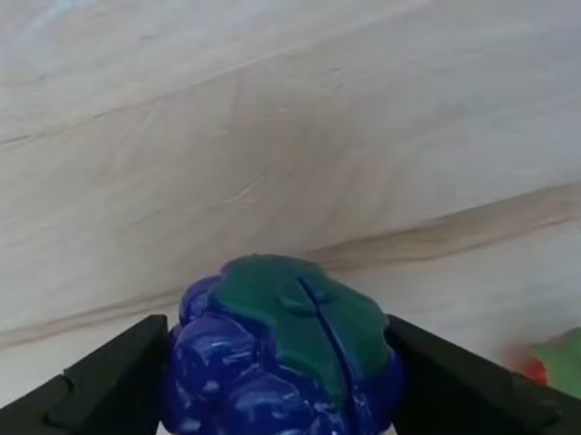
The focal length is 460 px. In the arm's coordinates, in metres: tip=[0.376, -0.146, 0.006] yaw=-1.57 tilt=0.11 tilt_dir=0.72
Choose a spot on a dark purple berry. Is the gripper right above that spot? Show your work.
Dark purple berry: pixel (279, 376)
Going straight down, the gripper lands at: (276, 338)
Error right in the image: about 0.000 m
Error up in the image: about 0.008 m (measured in the arm's xy plane; from this camera angle, the point appears below the landing spot)
Image right, in the arm's axes = (cos(yaw), sin(yaw)) = (cos(-1.57), sin(-1.57)) = (0.001, -1.000)
Image up, in the arm's axes = (-sin(yaw), cos(yaw)) = (1.000, 0.001)
Move = error right * image right + error up * image up = 0.000 * (0.001, -1.000) + 0.008 * (1.000, 0.001) = (0.008, 0.000) m
Target = tip + move = (0.376, -0.146) + (0.008, 0.000) = (0.384, -0.146) m
Distance to move = sqrt(0.008^2 + 0.000^2) = 0.008 m
Lined up (within 0.02 m)? 0.008 < 0.02, so yes
